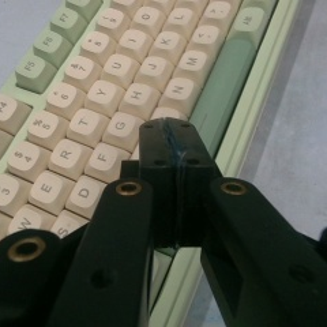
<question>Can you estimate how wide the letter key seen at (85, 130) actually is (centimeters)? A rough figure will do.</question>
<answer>2 centimeters</answer>
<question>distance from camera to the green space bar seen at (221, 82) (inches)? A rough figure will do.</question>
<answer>6 inches</answer>
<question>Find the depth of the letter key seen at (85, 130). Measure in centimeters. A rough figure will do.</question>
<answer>15 centimeters</answer>
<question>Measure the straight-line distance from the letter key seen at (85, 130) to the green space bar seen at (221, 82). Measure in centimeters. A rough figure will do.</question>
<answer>7 centimeters</answer>
